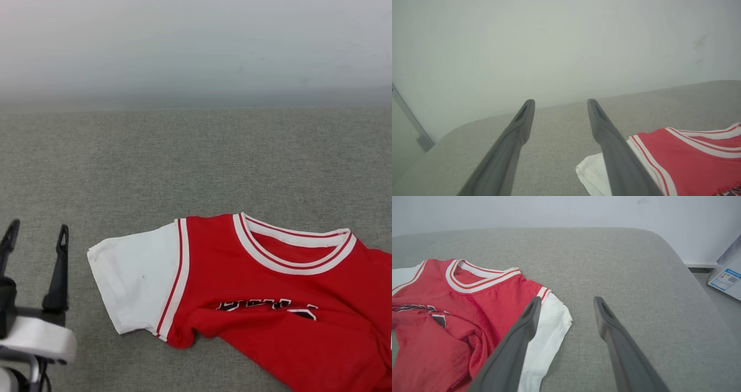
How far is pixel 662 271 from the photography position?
10.69 inches

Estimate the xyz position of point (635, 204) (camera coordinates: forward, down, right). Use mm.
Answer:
(516, -350, 275)

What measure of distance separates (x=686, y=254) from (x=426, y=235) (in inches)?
44.11

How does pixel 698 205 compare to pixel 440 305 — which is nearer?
pixel 440 305

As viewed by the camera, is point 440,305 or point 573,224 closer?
point 440,305

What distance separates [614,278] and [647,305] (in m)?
0.08

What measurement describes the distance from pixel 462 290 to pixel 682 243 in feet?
2.85

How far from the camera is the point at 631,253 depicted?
1.022 ft

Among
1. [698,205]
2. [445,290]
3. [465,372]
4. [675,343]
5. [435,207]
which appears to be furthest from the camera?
[435,207]

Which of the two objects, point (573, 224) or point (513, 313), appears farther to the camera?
point (573, 224)

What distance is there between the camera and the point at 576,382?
159 millimetres

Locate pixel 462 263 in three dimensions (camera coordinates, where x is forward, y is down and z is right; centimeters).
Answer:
(28.7, -6.4, -22.9)

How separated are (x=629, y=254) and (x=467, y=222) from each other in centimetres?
72.7

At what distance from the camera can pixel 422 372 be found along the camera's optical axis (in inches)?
5.17

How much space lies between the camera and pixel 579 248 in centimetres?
32.0

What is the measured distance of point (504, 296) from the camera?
0.711 ft

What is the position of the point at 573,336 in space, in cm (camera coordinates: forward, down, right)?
(19.1, 6.4, 1.1)

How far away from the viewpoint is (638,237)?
0.37m

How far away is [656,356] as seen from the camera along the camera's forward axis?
17.0cm

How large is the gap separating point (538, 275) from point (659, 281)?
236 mm

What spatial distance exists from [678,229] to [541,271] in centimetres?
67.3

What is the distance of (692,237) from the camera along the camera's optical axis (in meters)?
0.59

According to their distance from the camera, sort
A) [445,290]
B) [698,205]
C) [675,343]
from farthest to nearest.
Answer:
[698,205], [445,290], [675,343]
